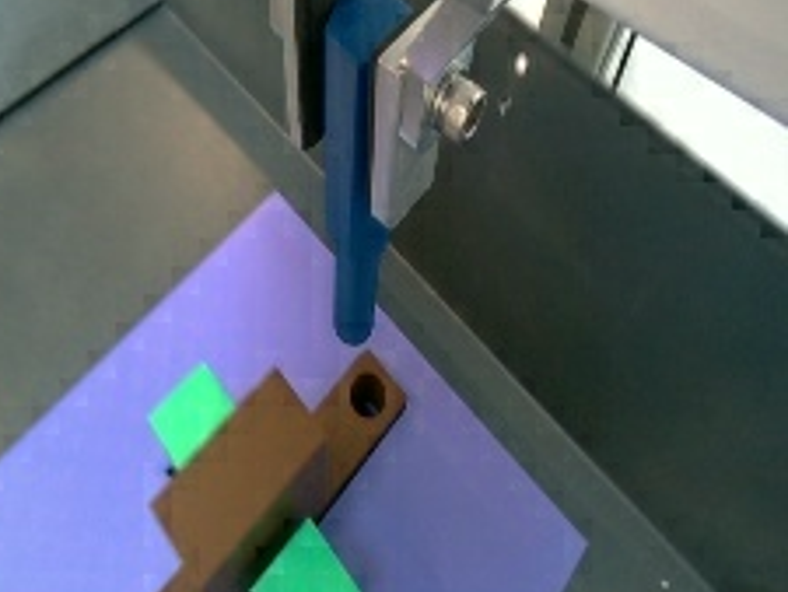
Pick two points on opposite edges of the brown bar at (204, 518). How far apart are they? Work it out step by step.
True span ≈ 4.8 cm
Endpoints: (167, 489), (264, 564)
Apparent span = sqrt((264 - 167)^2 + (564 - 489)^2) = 123 px
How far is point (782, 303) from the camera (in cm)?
23.7
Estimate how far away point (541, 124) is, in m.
0.29
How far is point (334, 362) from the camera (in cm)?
30.3
